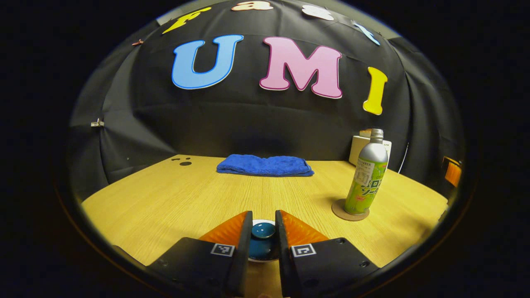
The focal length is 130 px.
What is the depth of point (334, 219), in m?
0.204
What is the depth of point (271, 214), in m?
0.241
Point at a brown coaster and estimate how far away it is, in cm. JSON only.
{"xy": [337, 207], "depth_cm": 24.2}
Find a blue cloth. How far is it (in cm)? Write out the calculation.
Pixel: (243, 164)
Edge pixels: (219, 164), (310, 167)
Size in the image = sqrt((310 - 219)^2 + (167 - 164)^2) = 91 px
Real size ≈ 33.7 cm
Distance from the camera = focal length * real size / size in the image = 130 * 33.7 / 91 = 48.1 cm
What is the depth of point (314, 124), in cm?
57.9
